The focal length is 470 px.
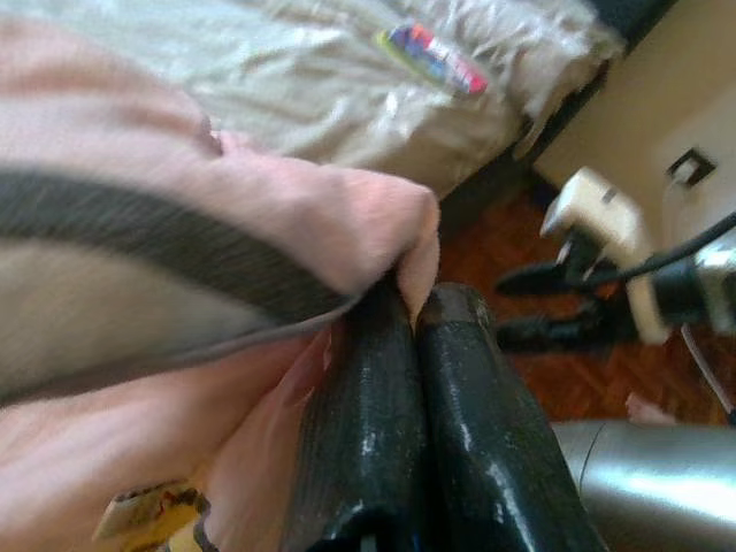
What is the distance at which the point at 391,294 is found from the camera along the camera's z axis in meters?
0.08

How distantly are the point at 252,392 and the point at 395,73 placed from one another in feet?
2.80

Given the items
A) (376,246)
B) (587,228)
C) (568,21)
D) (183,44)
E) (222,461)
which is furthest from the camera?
(568,21)

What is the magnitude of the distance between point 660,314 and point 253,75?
2.136ft

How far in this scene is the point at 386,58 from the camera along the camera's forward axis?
2.862 feet

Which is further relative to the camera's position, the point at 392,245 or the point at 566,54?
the point at 566,54

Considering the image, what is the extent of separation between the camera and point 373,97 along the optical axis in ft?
2.56

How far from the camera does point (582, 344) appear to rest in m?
0.29

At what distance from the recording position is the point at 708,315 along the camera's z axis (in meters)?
0.25

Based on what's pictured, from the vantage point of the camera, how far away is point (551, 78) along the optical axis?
93.5 cm

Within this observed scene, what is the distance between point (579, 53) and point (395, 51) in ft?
1.25

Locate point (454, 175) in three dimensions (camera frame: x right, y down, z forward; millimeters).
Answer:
(164, -193, 903)

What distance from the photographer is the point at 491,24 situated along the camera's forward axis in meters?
0.94

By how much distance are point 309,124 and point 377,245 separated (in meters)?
0.66

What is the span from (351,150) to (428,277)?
63.3 centimetres

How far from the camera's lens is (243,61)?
2.368 feet

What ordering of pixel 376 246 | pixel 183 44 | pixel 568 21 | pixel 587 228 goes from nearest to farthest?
1. pixel 376 246
2. pixel 587 228
3. pixel 183 44
4. pixel 568 21

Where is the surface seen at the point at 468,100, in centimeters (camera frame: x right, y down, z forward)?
(19.0, -33.8, 89.8)

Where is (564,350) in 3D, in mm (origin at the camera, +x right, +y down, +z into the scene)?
(126, 49, 301)

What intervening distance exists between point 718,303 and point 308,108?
601mm

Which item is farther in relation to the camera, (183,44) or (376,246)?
(183,44)

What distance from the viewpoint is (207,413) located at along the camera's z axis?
9.7 cm

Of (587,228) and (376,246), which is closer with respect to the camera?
(376,246)
